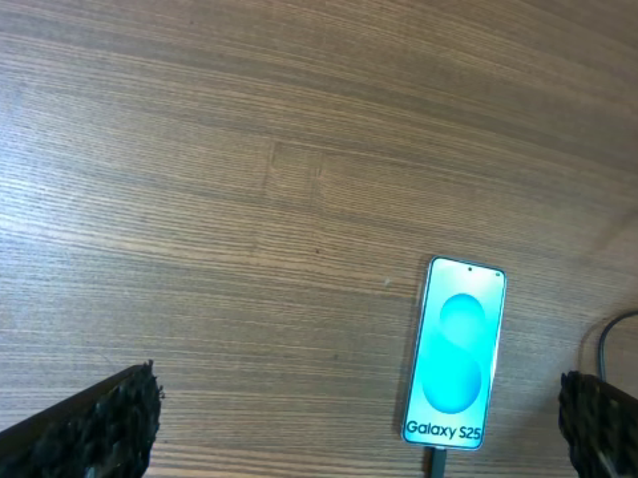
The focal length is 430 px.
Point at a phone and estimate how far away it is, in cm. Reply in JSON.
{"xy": [467, 284], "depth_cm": 35.1}
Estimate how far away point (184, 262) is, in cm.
29.9
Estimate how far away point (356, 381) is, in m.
0.326
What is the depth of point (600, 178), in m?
0.412
